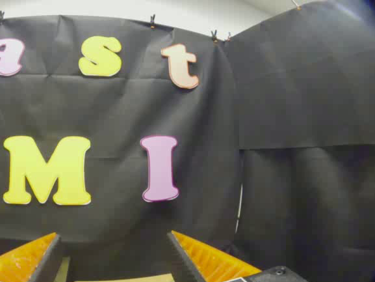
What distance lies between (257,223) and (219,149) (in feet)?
1.495

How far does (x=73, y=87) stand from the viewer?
73.6 cm

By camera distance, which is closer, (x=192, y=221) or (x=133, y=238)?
(x=133, y=238)

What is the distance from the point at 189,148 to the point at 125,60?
1.773ft

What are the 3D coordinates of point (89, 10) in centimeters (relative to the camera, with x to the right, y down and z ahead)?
(-43.2, -82.3, 82.4)

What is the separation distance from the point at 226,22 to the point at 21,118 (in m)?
1.445

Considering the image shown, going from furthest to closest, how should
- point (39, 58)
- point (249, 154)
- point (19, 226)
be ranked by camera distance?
point (249, 154) → point (39, 58) → point (19, 226)

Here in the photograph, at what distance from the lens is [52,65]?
0.697 m

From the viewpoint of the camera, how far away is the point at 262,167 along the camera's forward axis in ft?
3.137

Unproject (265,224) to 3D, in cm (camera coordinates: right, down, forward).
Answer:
(40.6, 42.4, 86.9)

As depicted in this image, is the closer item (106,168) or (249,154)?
(106,168)

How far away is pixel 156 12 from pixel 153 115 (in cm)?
75.7

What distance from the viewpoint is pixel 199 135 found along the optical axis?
0.969 m

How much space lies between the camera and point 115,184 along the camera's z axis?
2.482 feet

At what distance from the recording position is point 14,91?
603mm

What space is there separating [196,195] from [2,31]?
1323mm

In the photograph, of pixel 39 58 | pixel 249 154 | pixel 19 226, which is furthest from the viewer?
pixel 249 154

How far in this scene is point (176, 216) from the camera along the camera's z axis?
0.857 m

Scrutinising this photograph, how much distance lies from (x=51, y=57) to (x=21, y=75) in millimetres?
166

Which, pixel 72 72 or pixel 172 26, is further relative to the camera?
pixel 172 26

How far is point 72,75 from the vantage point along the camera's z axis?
737 millimetres

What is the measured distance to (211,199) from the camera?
3.111ft

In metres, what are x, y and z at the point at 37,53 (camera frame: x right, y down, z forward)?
(-0.607, -0.471, 0.666)
